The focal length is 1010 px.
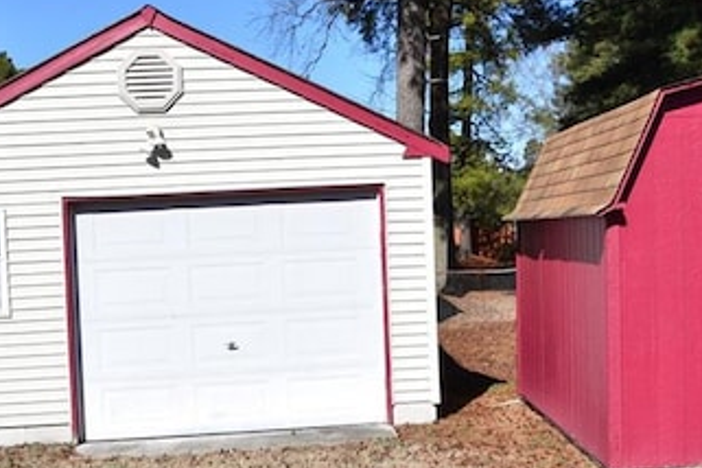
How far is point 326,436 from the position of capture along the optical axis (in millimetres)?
8956

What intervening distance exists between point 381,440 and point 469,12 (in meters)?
12.8

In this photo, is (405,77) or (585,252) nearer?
(585,252)

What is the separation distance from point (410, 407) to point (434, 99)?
1493 centimetres

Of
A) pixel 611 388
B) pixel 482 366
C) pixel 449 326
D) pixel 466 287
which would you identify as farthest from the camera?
pixel 466 287

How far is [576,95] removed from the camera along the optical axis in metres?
22.1

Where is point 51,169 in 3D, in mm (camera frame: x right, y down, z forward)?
(-2640, -561, 9244)

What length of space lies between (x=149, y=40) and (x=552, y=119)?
2670 cm

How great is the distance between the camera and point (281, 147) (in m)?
9.25

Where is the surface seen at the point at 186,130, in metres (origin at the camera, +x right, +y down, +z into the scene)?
(-1.45, -0.92, 9.25)

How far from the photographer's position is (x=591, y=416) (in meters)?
7.57

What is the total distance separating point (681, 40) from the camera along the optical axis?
18.6m

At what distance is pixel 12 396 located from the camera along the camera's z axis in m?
9.19

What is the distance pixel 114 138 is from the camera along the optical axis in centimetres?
924

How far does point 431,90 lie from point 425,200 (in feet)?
48.0

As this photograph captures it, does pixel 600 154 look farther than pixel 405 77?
No

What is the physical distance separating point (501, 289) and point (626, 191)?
51.4ft

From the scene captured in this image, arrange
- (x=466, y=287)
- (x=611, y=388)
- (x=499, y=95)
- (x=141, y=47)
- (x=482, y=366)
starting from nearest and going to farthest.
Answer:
(x=611, y=388) < (x=141, y=47) < (x=482, y=366) < (x=466, y=287) < (x=499, y=95)

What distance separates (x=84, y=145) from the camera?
9235 millimetres

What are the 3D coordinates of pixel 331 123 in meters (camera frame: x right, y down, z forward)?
(-0.17, -0.99, 9.26)

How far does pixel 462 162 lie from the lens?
3024 centimetres

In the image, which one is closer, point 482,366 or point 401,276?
point 401,276

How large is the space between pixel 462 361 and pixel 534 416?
13.6ft
